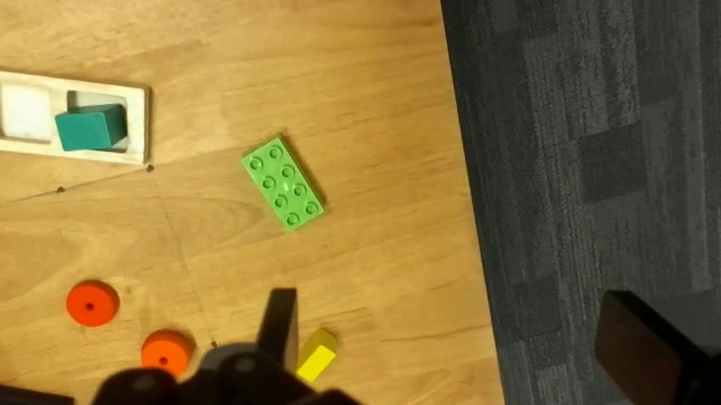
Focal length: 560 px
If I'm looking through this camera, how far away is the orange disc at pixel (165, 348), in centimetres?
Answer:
44.2
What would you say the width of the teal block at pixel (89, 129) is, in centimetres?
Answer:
2.9
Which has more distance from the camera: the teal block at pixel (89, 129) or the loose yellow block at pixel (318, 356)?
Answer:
loose yellow block
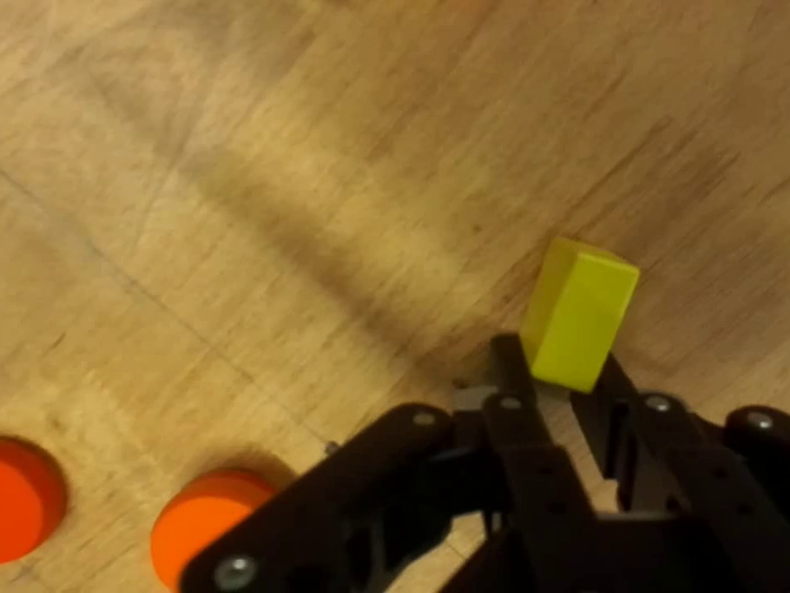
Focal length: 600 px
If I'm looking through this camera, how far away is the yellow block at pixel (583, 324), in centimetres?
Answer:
14.6
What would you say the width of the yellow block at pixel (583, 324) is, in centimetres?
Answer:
2.4
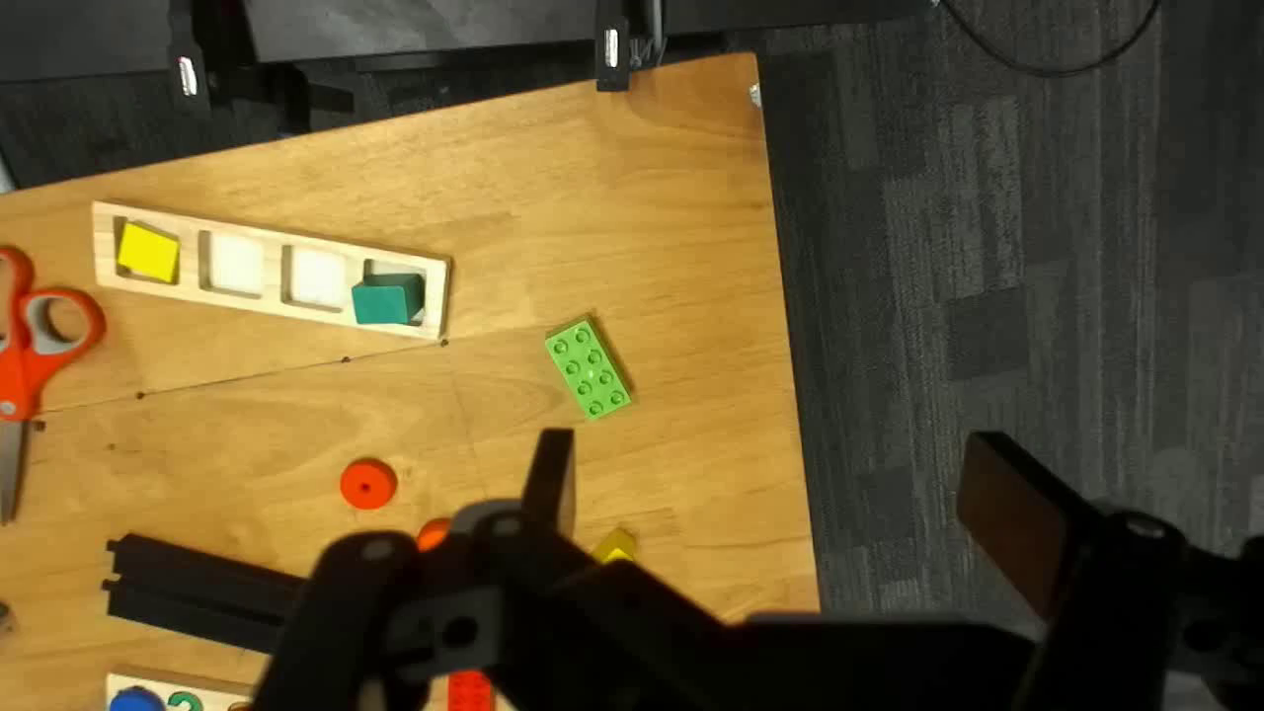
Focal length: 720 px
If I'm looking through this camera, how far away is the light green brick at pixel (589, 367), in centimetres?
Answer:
47.5
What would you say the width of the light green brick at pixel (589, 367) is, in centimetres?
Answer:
3.6
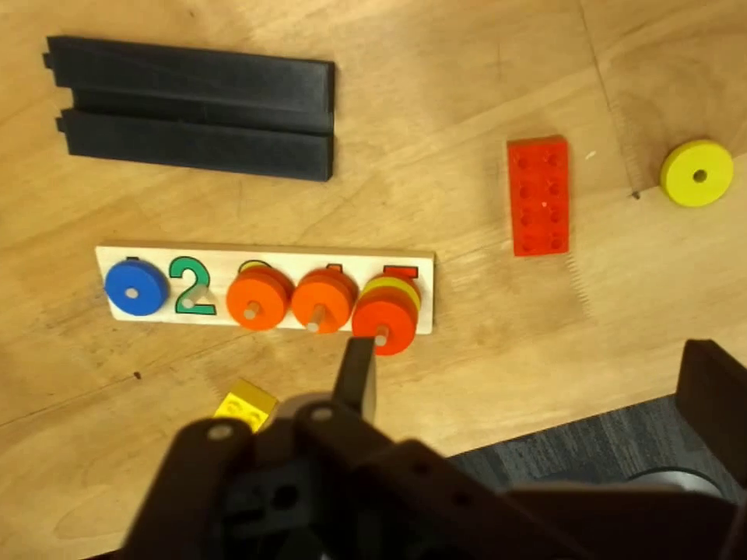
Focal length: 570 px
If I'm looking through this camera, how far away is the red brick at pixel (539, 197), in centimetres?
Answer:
31.2
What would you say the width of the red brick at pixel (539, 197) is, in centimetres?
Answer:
3.2
